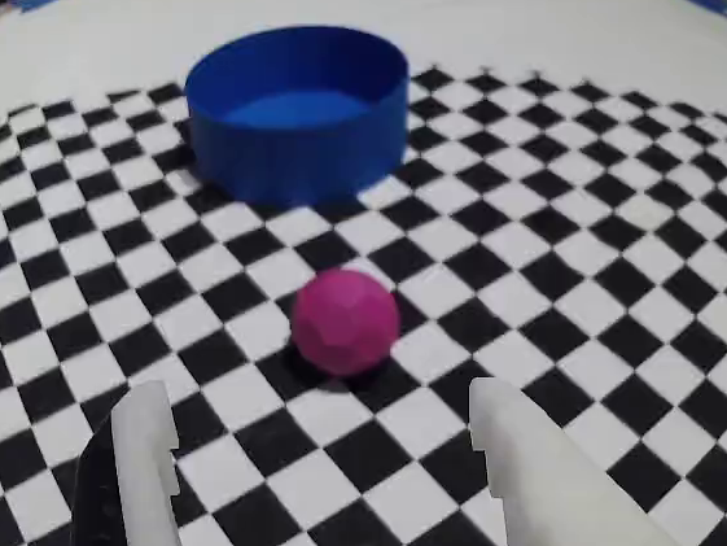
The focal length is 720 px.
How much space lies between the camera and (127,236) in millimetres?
279

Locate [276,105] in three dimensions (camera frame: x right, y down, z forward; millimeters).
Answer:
(-45, -85, 351)

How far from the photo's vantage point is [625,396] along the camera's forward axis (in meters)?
0.219

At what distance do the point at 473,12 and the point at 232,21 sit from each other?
158 millimetres

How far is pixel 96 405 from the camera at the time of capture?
21.8 centimetres

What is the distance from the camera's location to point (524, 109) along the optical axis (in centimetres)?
34.4

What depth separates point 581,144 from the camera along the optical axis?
32.1 cm

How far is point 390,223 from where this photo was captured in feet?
0.922

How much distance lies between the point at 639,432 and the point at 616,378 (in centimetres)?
2.3

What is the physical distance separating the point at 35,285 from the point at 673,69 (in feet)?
1.209

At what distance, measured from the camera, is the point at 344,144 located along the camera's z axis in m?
0.275

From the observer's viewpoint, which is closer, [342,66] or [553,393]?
[553,393]

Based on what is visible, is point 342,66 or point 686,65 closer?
point 342,66

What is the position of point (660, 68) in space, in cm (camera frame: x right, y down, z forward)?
(17.8, -12.5, 38.4)

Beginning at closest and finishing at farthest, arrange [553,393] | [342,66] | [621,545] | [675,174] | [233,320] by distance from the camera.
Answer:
[621,545] → [553,393] → [233,320] → [675,174] → [342,66]

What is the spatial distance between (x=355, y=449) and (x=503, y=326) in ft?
0.231

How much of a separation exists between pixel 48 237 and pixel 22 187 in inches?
1.72

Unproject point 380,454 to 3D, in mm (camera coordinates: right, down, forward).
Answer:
(5, 54, 206)

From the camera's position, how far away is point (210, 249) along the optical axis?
0.272m

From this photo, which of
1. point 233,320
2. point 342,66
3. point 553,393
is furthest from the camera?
point 342,66

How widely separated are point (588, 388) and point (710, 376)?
0.048 meters

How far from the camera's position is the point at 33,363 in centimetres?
22.9

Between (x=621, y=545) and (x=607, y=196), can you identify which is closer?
(x=621, y=545)
